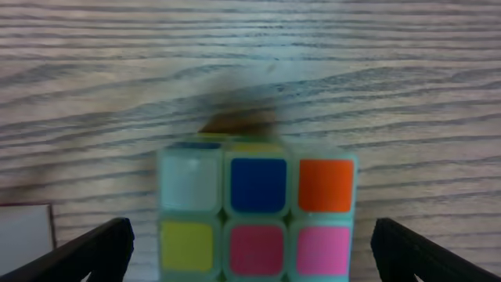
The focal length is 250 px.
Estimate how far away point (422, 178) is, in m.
0.13
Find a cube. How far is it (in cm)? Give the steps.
Location: (257, 207)
Opposite edges: (231, 185), (285, 185)
Apparent size = 285 - 231 = 54 px
Real size ≈ 1.5 cm
Depth = focal length * real size / apparent size = 250 * 1.5 / 54 = 6.9 cm
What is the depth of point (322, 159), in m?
0.07
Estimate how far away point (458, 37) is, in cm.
12.0
